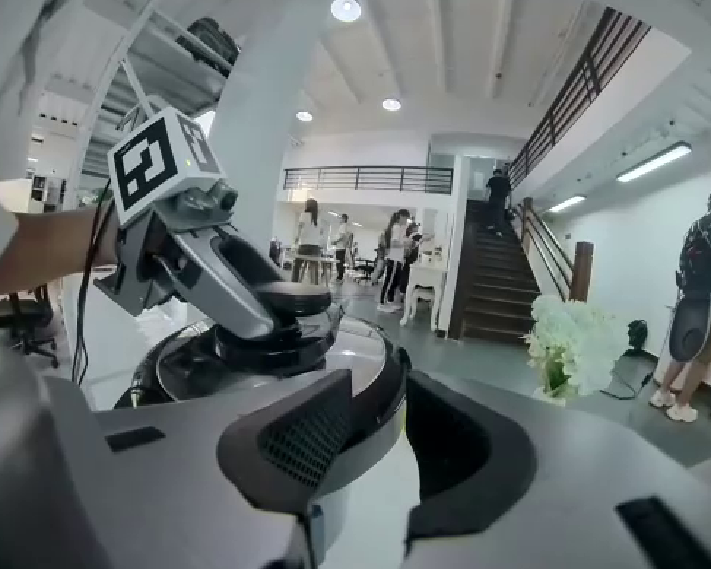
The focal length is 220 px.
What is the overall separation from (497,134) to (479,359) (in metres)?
6.586

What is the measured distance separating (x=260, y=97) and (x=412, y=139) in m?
6.793

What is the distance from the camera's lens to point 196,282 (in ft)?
0.447

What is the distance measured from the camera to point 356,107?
20.225 ft

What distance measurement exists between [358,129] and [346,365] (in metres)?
8.112

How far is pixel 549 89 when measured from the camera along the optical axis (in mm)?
3180

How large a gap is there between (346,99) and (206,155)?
327.94 inches

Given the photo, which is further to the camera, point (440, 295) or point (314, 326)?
point (440, 295)

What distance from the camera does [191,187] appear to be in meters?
0.141

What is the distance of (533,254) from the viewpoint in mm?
3268

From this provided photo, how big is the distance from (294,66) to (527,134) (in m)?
7.285

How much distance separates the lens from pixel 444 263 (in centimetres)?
273.1

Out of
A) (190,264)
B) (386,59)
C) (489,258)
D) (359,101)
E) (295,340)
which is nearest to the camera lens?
(190,264)

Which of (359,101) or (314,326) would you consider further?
(359,101)

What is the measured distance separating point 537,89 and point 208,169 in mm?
8100

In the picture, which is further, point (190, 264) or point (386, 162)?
point (386, 162)

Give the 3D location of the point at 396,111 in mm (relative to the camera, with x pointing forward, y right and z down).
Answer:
(5815, 1217, -5581)

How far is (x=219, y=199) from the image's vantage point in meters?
0.172

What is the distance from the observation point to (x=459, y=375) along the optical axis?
1.630 metres

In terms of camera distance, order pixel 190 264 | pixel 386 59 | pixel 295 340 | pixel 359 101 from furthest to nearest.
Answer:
pixel 359 101 > pixel 386 59 > pixel 295 340 > pixel 190 264

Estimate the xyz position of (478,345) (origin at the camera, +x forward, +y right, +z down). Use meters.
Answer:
(2.155, 1.309, 0.683)

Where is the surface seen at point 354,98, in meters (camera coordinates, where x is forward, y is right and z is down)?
(5.810, -0.189, -6.055)

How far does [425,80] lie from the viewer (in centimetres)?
478.9
